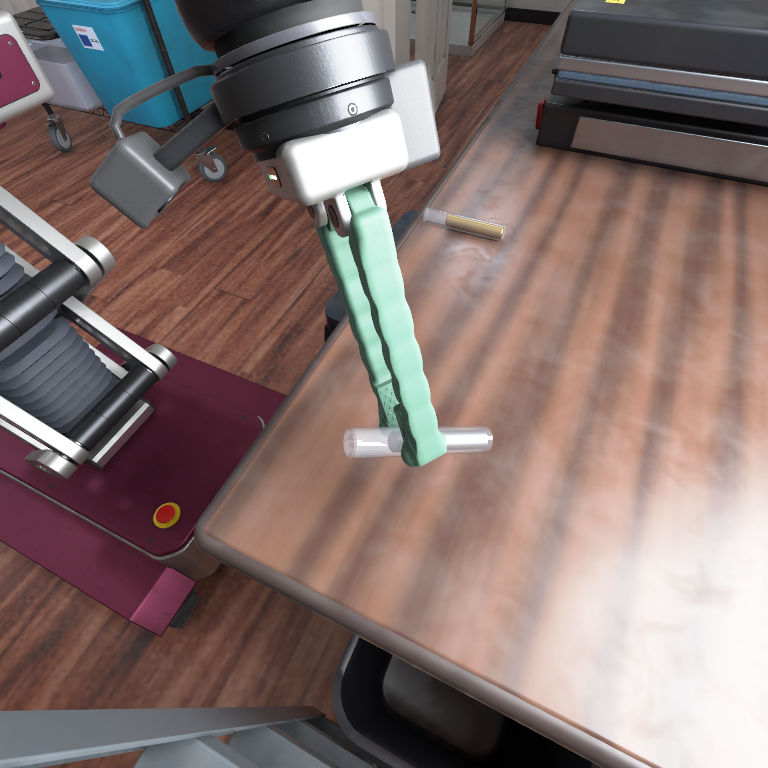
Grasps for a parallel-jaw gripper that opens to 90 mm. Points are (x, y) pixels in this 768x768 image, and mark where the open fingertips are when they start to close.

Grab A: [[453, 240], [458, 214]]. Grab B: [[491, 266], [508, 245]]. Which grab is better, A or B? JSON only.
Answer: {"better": "A", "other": "misses"}

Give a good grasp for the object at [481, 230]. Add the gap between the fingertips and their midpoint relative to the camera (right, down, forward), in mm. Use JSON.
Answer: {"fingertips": [[464, 244], [483, 219]], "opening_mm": 57, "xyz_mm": [108, -183, 524]}

